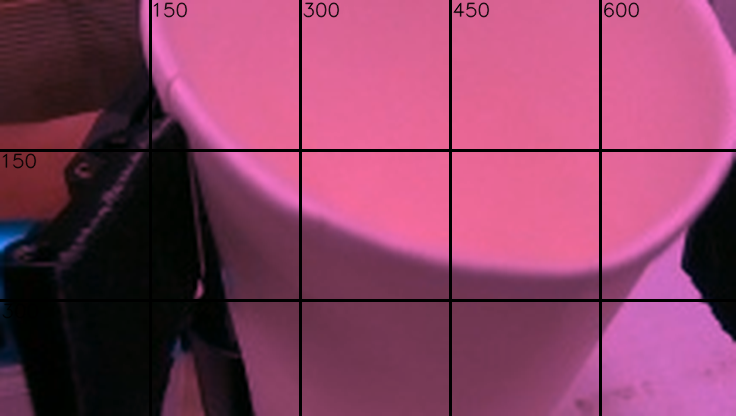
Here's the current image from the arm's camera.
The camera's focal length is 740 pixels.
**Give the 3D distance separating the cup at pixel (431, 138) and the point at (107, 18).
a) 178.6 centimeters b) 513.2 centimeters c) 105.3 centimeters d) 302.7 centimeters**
a

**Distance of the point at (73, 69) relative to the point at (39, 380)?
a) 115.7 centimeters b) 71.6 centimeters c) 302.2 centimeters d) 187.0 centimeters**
d

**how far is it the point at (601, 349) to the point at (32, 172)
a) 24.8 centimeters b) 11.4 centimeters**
a

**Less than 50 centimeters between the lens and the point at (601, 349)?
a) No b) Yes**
b

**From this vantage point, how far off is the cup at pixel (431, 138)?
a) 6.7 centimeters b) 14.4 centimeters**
b

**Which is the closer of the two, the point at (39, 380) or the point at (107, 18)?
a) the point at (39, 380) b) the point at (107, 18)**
a

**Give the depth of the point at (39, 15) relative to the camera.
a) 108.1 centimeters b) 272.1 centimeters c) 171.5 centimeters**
c

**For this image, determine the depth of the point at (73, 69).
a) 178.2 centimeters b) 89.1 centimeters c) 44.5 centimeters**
a

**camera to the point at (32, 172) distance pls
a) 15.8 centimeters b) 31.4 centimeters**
b

